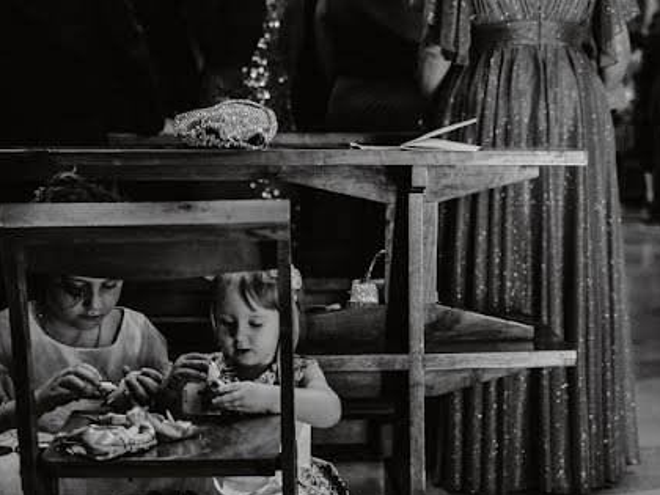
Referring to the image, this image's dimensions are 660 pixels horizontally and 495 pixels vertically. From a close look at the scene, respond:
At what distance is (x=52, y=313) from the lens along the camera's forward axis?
299 cm

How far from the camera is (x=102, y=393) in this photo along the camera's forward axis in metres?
2.78

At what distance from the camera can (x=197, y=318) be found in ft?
13.4

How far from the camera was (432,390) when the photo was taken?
3.66m

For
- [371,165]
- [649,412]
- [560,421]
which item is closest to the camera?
[371,165]

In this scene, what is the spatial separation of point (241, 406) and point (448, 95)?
1.89m

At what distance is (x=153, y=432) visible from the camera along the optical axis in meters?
2.56

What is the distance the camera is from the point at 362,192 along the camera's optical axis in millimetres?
3493

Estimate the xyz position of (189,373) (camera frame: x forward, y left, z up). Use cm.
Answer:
(270, 27, -24)

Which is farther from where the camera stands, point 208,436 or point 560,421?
point 560,421

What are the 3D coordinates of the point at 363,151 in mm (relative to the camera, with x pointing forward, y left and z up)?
(3346, -81, 229)

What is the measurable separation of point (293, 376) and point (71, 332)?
2.49ft

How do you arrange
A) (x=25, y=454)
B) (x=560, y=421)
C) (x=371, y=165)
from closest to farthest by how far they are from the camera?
1. (x=25, y=454)
2. (x=371, y=165)
3. (x=560, y=421)

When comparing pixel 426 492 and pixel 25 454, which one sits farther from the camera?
pixel 426 492

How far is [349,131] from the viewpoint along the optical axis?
5.73 m

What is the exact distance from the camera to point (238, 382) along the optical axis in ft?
8.81

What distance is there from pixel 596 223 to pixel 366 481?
108 centimetres

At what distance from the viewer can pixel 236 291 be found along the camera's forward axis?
110 inches

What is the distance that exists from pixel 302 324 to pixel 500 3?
1.27 m

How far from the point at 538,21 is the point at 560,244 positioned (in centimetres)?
66

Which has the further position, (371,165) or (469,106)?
(469,106)

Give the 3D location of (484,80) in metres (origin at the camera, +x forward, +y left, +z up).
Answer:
(4.16, -0.46, 0.50)

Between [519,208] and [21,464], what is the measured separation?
2035 millimetres
